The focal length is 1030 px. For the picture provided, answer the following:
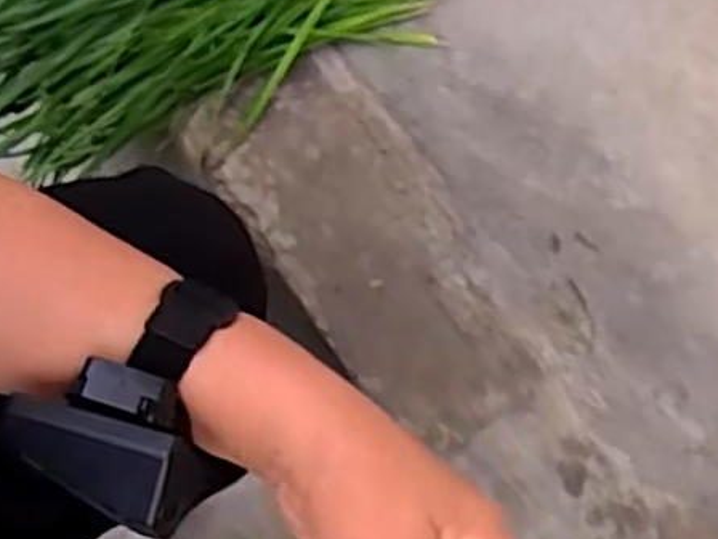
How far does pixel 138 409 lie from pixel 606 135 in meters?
0.386

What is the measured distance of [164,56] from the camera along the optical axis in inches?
23.72

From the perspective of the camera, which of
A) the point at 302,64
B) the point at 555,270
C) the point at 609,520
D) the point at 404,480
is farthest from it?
the point at 302,64

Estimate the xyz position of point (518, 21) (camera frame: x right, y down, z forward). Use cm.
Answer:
(10.4, -16.2, 68.3)

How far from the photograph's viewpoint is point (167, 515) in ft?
1.102

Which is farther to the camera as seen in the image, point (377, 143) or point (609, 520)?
point (377, 143)

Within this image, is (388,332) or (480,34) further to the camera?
(480,34)

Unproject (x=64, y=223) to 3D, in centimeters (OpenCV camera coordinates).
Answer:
(-11.3, -1.8, 39.0)

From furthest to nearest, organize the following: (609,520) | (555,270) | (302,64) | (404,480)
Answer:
(302,64) → (555,270) → (609,520) → (404,480)

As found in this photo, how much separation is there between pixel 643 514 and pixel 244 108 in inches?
12.58

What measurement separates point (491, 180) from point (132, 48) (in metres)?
0.226

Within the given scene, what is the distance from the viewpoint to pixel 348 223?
58.7 centimetres

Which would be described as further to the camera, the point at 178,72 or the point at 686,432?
the point at 178,72

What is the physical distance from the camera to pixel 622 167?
2.037ft

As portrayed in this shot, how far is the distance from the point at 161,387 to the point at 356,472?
0.072 metres

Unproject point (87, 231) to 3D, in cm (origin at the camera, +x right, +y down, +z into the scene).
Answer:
(-10.4, -1.4, 39.1)

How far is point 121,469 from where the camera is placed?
1.100 feet

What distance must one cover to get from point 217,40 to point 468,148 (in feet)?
0.544

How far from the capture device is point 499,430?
1.759 feet

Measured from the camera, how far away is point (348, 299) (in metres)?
0.570

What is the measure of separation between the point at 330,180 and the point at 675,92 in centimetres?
22.8

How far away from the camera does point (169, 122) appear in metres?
0.610

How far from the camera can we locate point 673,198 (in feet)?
2.011
